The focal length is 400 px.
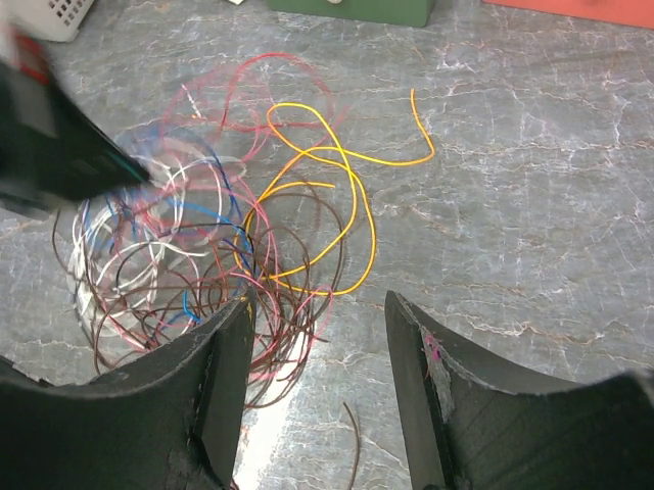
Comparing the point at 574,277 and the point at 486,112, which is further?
the point at 486,112

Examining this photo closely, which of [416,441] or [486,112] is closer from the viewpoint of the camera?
[416,441]

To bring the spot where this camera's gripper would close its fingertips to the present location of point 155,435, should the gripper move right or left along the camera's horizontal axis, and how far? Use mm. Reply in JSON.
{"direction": "left", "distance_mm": 24}

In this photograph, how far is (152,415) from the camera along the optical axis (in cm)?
6.1

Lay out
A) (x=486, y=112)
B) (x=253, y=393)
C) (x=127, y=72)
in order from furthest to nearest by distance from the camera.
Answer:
(x=127, y=72)
(x=486, y=112)
(x=253, y=393)

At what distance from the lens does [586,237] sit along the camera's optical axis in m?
0.296

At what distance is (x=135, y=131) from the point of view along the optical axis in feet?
1.448

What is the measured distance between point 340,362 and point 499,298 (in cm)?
12.9

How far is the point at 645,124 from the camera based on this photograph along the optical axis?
0.312 meters

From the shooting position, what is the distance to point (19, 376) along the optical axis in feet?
1.221

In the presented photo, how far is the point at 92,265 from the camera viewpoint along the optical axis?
1.302 feet

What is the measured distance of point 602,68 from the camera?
334 mm

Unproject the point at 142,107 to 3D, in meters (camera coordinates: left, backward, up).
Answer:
(0.207, -0.450, 0.157)

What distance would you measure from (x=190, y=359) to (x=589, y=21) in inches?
17.15

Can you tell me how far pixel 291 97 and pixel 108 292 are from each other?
10.34 inches

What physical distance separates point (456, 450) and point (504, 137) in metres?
0.320

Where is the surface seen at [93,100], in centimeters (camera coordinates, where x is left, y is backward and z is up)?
(27.8, -47.5, 17.5)

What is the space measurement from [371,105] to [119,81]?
1.028 feet

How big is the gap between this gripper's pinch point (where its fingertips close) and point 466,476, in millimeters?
85

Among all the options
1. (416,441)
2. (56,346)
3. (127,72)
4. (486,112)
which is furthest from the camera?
(127,72)

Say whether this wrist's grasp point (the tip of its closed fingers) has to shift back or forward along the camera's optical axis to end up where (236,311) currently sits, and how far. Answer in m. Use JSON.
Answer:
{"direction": "back", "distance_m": 0.028}

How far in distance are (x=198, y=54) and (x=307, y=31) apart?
129 millimetres

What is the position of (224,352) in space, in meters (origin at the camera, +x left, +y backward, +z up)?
(0.026, -0.102, -0.027)

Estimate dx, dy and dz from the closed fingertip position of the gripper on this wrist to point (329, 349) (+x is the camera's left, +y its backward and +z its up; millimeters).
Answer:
(-5, -166, -61)

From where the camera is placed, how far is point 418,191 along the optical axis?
1.113 ft

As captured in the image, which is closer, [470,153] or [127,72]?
[470,153]

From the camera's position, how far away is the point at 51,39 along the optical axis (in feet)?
1.678
